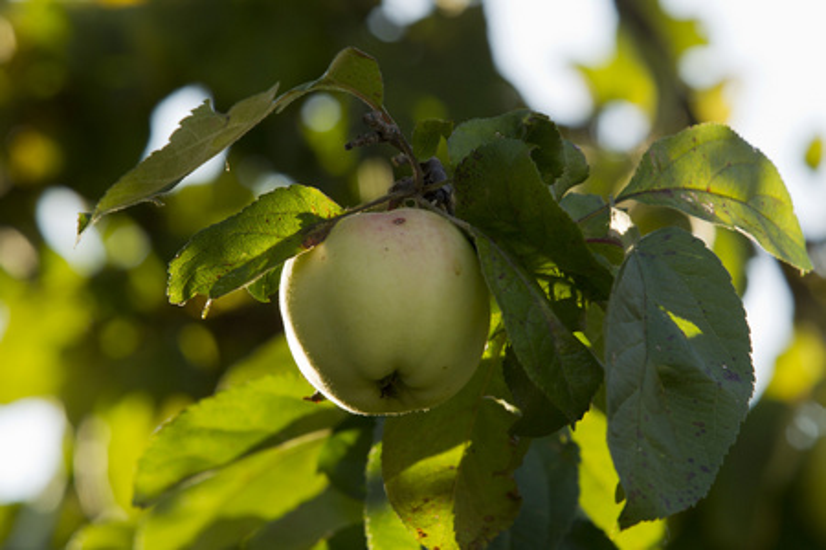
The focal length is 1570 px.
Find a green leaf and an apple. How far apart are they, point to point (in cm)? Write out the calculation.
Green leaf: at (672, 374), depth ≈ 50.3 cm
Apple: at (386, 312), depth ≈ 50.3 cm
Gap in the image plane ≈ 9.4 cm
Depth gap = 50.3 - 50.3 = 0.0 cm
Straight-line distance = √(gap in the image plane² + depth gap²) = √(9.4² + 0.0²) = 9.4 cm
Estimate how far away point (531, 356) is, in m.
0.496
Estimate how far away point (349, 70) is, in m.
0.529
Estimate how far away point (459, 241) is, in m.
0.517
